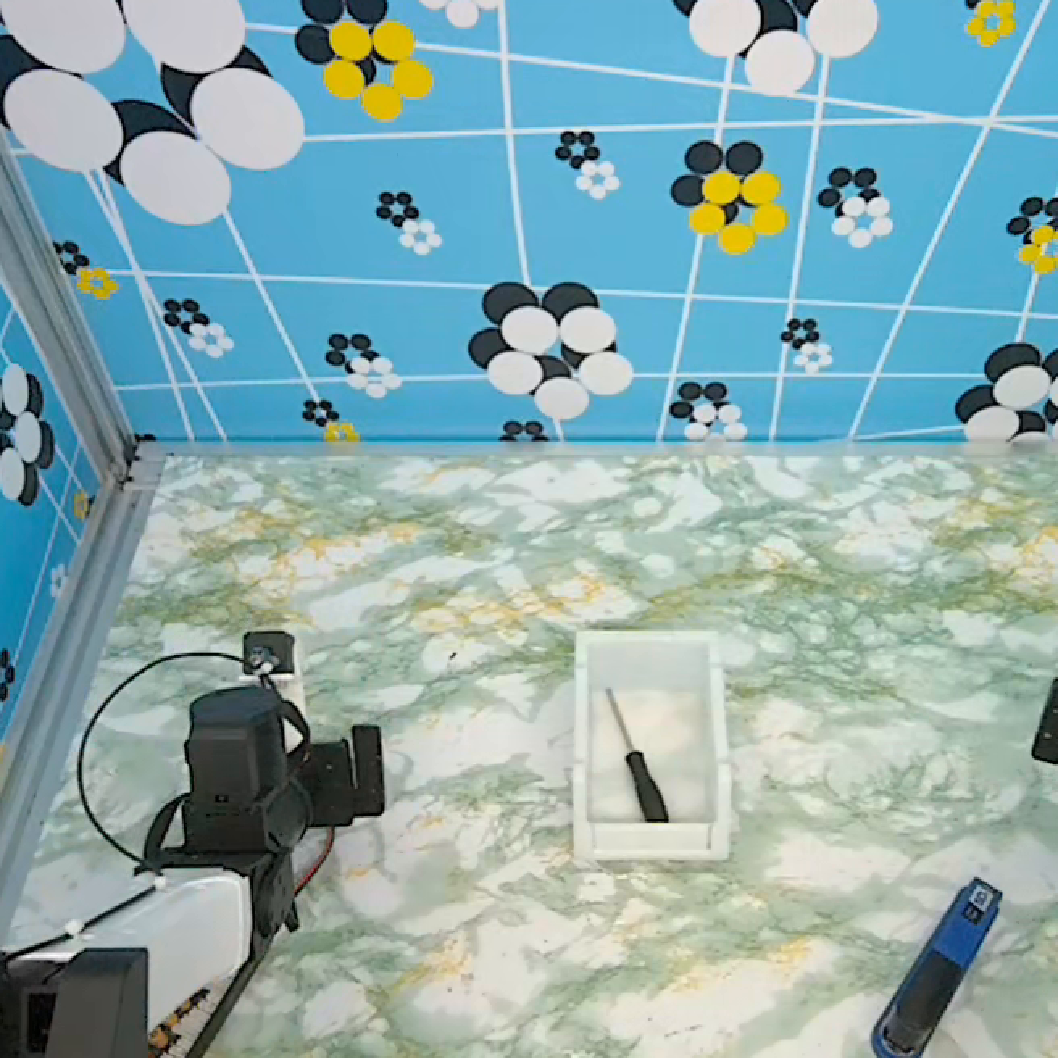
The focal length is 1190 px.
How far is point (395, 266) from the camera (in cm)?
110.1
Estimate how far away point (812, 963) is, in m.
0.898
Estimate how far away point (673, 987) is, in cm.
88.2
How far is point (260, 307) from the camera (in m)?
1.137
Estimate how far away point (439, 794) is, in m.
0.982
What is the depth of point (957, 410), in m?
1.233
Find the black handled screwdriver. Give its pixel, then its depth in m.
(653, 802), 0.961 m
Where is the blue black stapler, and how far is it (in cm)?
(902, 1028), 81.7 cm
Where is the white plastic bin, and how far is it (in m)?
(668, 686), 1.063 m
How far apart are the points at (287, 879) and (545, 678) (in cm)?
36.8
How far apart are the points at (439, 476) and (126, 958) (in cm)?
77.0
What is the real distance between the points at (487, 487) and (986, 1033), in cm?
66.5
